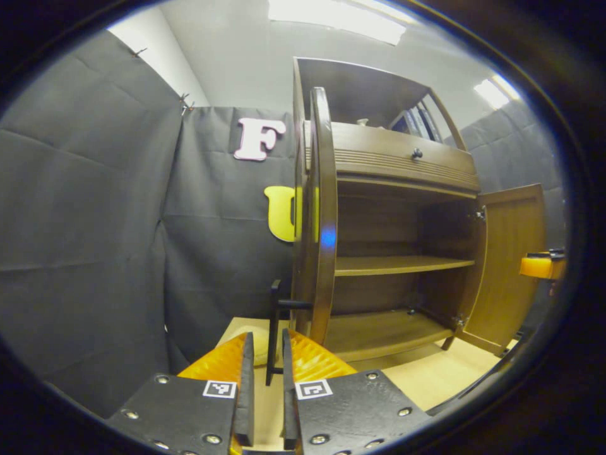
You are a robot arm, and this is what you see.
> Compute the depth of the spot at x=424, y=172 in camera coordinates.
approximately 44.8 centimeters
> Compute the depth of the spot at x=143, y=104 in camera coordinates.
approximately 56.9 centimeters
> Compute the depth of the spot at x=288, y=241 in camera coordinates.
approximately 104.1 centimeters
> Compute the depth of the spot at x=240, y=276 in camera coordinates.
approximately 96.3 centimeters
> Compute the depth of the spot at x=262, y=164 in camera coordinates.
approximately 104.1 centimeters
> Compute the depth of the spot at x=141, y=263 in camera coordinates.
approximately 61.7 centimeters
> So how far away from us is the spot at x=254, y=254 in this picture?
approximately 99.2 centimeters
